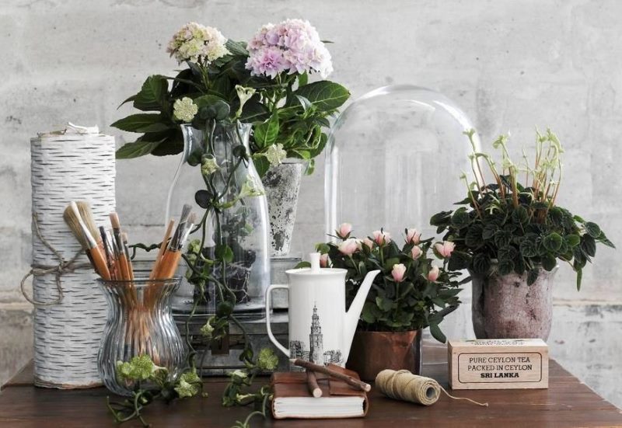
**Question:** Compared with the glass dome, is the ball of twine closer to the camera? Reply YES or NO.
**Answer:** YES.

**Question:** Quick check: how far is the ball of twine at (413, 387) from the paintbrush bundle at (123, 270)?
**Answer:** 0.57 m.

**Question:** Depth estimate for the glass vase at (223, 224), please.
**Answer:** 2.52 m.

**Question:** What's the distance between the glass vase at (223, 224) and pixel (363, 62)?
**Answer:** 0.94 m.

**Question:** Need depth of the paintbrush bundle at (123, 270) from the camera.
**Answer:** 2.37 m.

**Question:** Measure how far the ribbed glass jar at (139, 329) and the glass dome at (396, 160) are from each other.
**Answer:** 0.88 m.

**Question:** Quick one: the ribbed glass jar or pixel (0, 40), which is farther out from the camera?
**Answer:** Pixel (0, 40).

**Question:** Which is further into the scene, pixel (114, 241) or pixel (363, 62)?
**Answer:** Pixel (363, 62).

